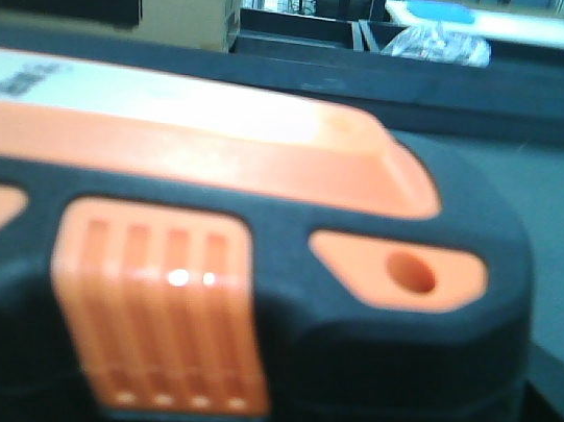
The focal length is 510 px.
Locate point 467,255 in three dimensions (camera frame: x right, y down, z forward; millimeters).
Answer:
(22, 5, 61)

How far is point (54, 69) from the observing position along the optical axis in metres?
0.09

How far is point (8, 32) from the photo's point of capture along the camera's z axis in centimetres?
69.1

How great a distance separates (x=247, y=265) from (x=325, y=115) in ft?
0.13

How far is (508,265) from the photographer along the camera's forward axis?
5.9 centimetres

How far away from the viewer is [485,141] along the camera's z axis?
0.71m

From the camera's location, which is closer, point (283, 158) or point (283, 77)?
point (283, 158)

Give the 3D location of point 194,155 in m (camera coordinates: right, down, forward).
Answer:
(-0.012, -0.007, 0.067)

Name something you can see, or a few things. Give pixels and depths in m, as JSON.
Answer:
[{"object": "scanner gun", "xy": [214, 261], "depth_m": 0.056}]

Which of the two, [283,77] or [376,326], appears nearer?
[376,326]

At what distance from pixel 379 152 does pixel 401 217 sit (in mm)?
15

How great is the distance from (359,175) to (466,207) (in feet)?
0.05

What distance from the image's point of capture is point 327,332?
5.3 centimetres

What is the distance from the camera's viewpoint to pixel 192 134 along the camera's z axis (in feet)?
0.24

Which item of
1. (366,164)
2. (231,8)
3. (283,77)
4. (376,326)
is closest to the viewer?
(376,326)

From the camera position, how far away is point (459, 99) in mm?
682

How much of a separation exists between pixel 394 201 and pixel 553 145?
741 millimetres

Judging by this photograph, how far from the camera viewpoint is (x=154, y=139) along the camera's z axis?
0.227 ft
